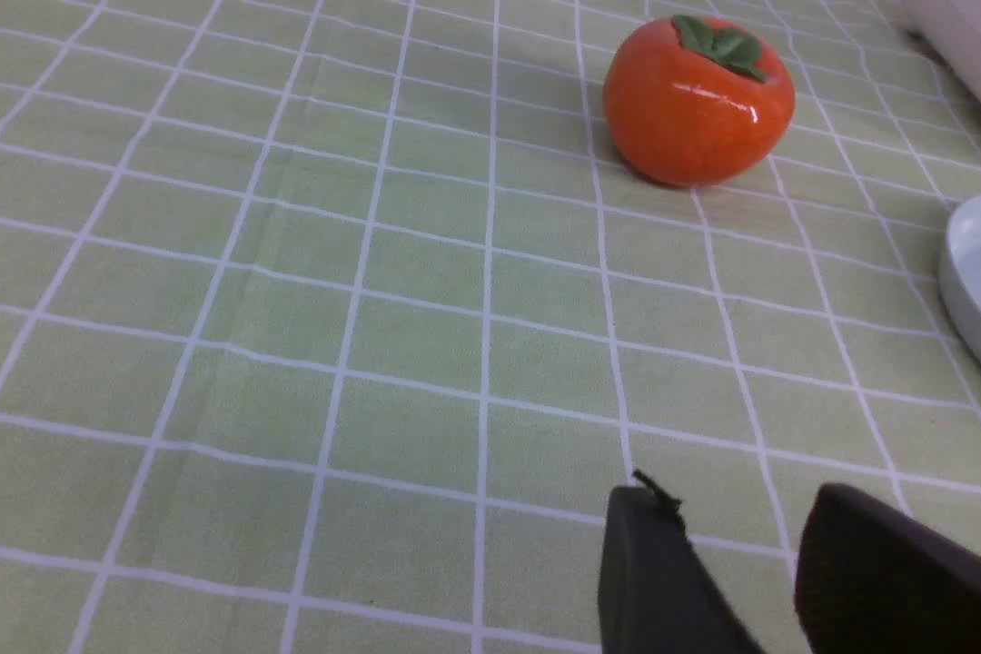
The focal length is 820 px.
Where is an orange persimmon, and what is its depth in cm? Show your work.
Pixel: (695, 99)
Opposite edges: (611, 62), (776, 144)
Apparent span = √((776 − 611)² + (144 − 62)²) = 184 px
Physical span ≈ 7.6 cm
Distance = focal length × physical span / apparent span = 820 × 7.6 / 184 = 33.9 cm
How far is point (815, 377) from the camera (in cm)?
29.1
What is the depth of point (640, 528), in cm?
10.2
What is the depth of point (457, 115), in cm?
36.6
